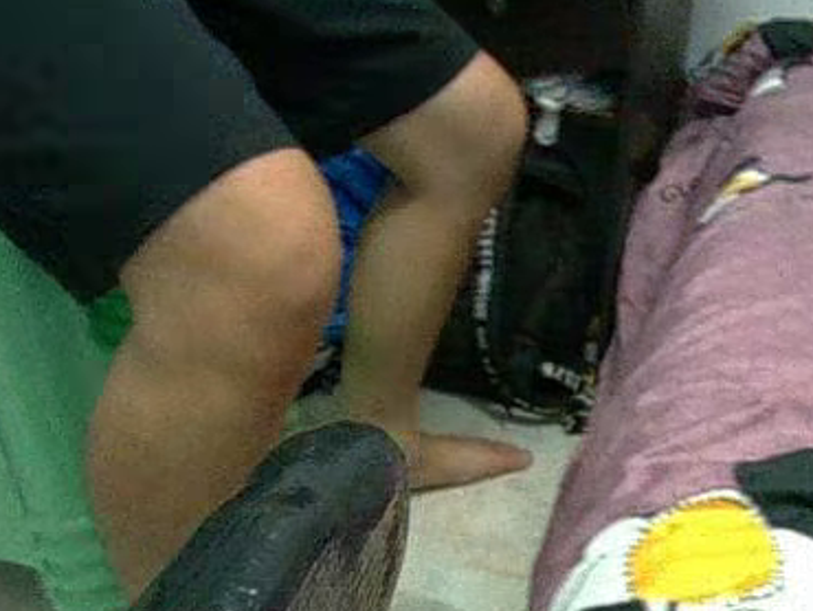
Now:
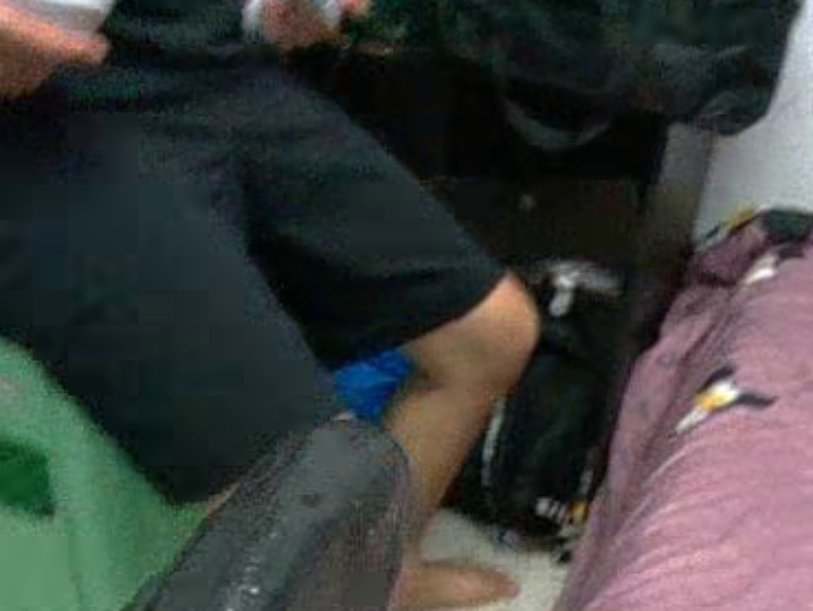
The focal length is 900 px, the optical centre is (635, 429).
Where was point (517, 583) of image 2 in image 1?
[529, 452]
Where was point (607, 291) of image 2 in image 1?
[598, 111]
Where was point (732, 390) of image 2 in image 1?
[761, 174]
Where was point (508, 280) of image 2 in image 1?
[488, 55]
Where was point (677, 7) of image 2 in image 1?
out of view
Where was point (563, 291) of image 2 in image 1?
[548, 114]
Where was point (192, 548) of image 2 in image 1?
on the gripper
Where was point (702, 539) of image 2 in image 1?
[760, 294]
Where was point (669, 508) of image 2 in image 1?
[711, 273]
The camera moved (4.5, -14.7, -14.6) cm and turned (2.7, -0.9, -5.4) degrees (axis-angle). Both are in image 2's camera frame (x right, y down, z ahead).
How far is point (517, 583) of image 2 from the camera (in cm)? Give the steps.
In image 1: (529, 452)
Lens distortion: small
Corrected for the turn = (529, 452) rotated by (-2.7, 0.9, 5.4) degrees = (539, 485)
Shift in y = 485 - 583 = -98 px
Pixels from centre = 485 - 429 = 56 px
Depth = (focal length * move down - pixels from centre * move ahead) / shift = (900 * (-14.7) - 56 * (-14.6)) / (-98) = (-13230 - (-817.6)) / (-98) = -12412.4 / (-98) = 126.7 cm
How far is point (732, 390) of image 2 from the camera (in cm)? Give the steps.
In image 1: (761, 174)
Lens distortion: small
Corrected for the turn = (761, 174) rotated by (-2.7, 0.9, 5.4) degrees = (795, 232)
Shift in y = 232 - 390 = -158 px
Pixels from centre = 232 - 429 = -197 px
Depth = (focal length * move down - pixels from centre * move ahead) / shift = (900 * (-14.7) - (-197) * (-14.6)) / (-158) = (-13230 - 2876.2) / (-158) = -16106.2 / (-158) = 101.9 cm
